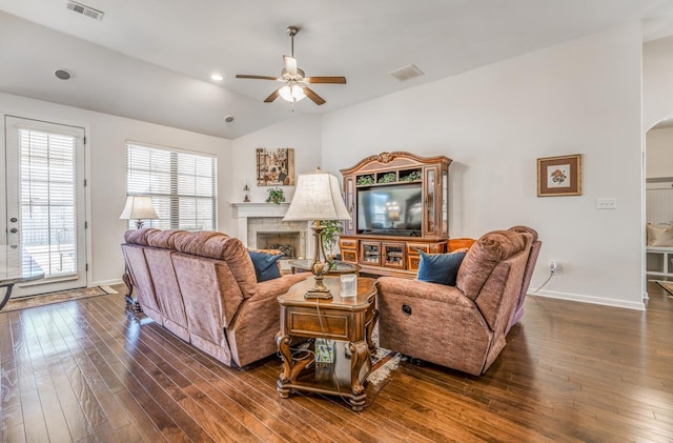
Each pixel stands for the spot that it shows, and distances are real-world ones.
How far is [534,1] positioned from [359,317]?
3.69m

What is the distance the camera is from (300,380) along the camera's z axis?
76.9 inches

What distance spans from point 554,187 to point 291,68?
11.9 feet

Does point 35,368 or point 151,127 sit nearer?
point 35,368

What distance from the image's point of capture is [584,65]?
380 centimetres

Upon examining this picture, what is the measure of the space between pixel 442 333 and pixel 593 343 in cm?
158

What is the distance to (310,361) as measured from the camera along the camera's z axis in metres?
2.08

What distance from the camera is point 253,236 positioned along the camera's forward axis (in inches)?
254

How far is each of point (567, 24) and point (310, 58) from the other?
3.13 metres

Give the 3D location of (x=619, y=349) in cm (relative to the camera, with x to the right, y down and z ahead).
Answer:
(230, 104, 247)

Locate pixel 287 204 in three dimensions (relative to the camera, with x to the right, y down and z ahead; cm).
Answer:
(-103, -36, 644)

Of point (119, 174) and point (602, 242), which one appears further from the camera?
point (119, 174)

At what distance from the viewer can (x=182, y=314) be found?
8.57ft

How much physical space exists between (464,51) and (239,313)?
4310 millimetres

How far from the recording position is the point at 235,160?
6461 mm

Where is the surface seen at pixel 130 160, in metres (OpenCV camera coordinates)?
(-3.46, -1.03, 5.12)

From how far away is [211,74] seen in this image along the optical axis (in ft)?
15.4

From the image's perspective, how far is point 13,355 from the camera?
2.45 metres

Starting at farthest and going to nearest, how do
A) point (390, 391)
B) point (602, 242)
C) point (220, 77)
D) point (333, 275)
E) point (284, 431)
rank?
point (220, 77) > point (602, 242) > point (333, 275) > point (390, 391) > point (284, 431)

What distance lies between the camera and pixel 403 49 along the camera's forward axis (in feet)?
13.4

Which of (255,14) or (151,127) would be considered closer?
(255,14)

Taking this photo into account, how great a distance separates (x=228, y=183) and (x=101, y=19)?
3411 mm

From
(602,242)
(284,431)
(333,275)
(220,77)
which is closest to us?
(284,431)
